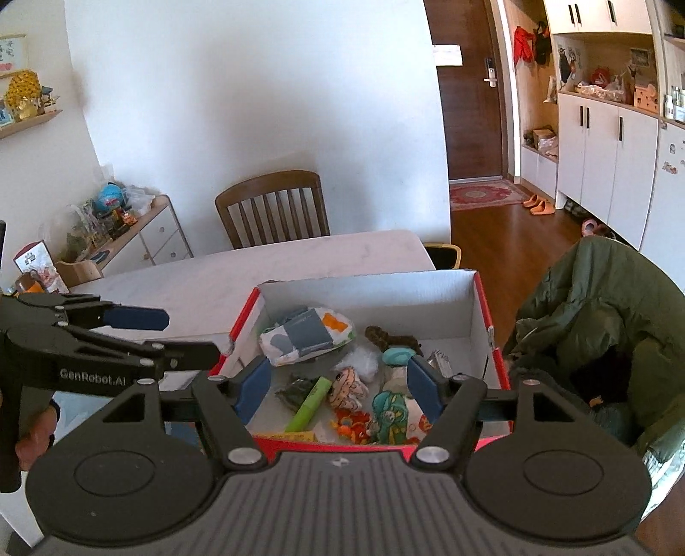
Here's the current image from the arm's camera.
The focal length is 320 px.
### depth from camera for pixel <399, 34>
I'd estimate 94.7 cm.

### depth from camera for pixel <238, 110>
I'd estimate 113.3 cm.

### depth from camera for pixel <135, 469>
I'd estimate 4.4 cm.

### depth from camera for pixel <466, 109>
I'd estimate 243.5 cm.

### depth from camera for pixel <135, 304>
I'd estimate 65.3 cm.

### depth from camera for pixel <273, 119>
I'd estimate 116.4 cm.

